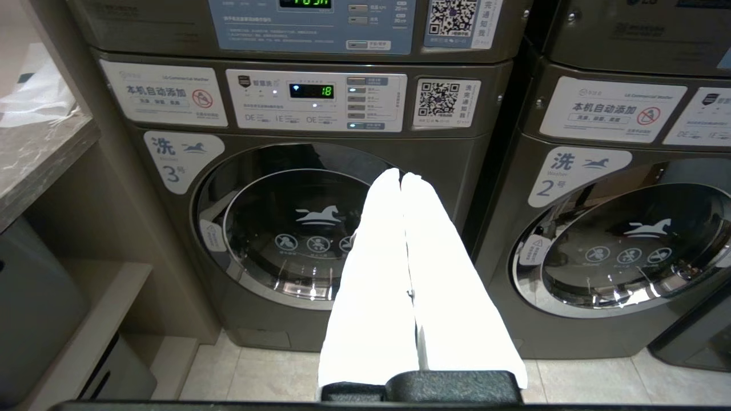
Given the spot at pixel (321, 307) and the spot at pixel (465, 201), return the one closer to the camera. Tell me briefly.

Closer: the spot at pixel (465, 201)

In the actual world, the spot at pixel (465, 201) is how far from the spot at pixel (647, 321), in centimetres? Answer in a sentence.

That's roughly 75.5 centimeters.

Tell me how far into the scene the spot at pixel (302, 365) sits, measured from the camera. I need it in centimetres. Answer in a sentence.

It's about 122.2 centimeters away.

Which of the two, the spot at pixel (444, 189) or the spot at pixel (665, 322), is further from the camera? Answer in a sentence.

I think the spot at pixel (665, 322).

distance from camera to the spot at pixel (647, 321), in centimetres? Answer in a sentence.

I'd say 107.1 centimeters.

